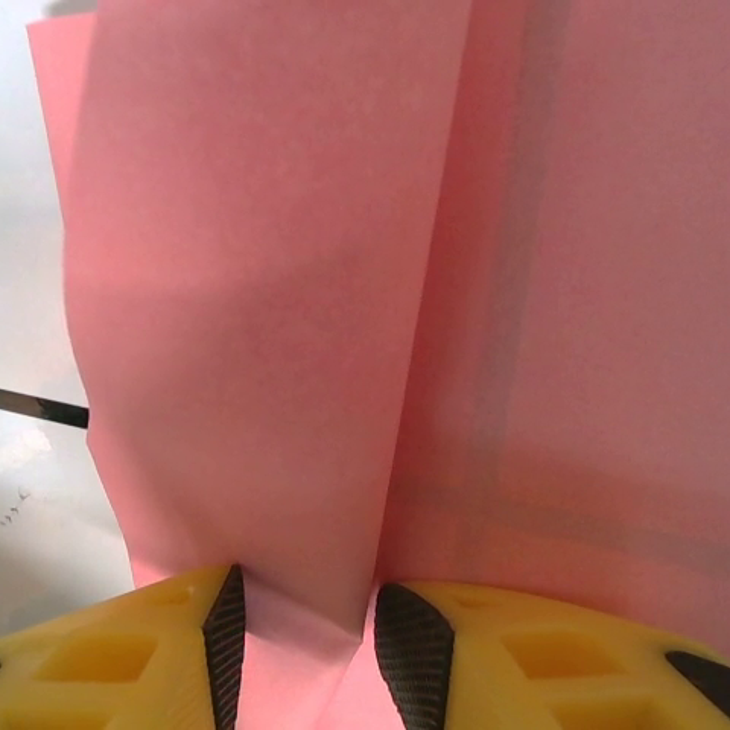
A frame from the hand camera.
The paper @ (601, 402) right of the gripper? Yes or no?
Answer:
yes
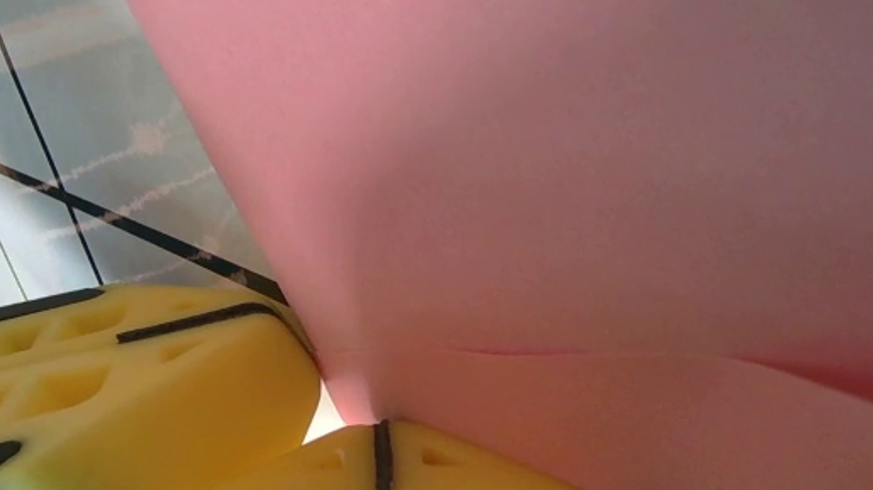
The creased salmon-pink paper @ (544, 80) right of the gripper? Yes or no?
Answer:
yes
